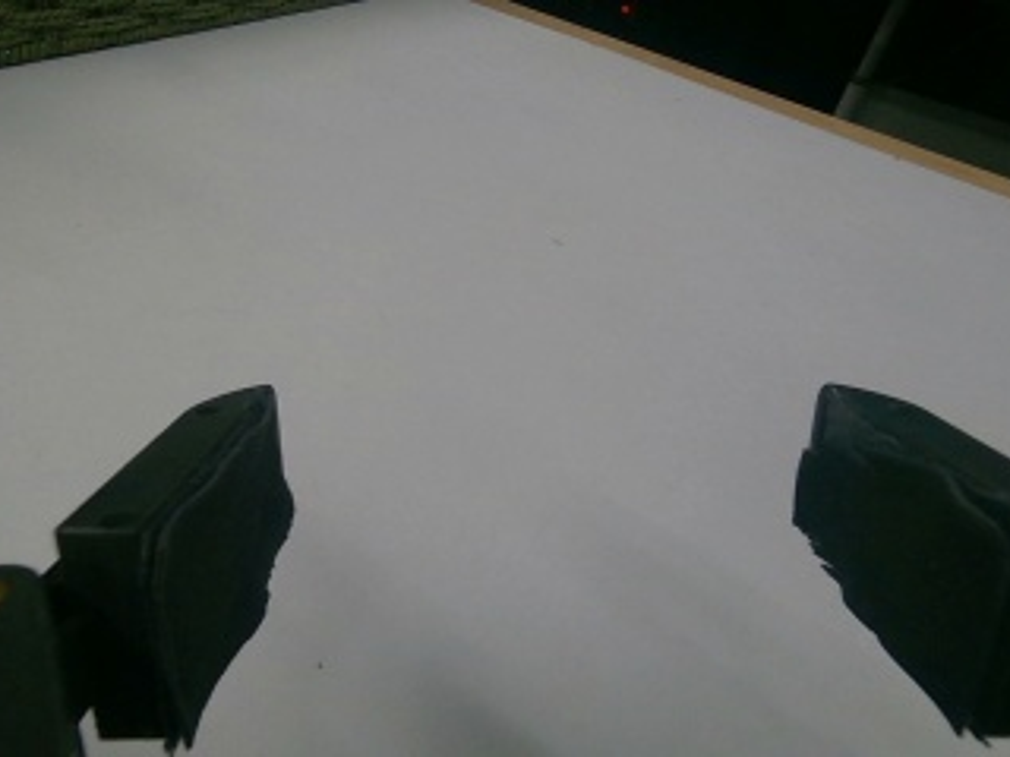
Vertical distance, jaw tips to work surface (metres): 0.058
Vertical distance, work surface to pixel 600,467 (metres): 0.000
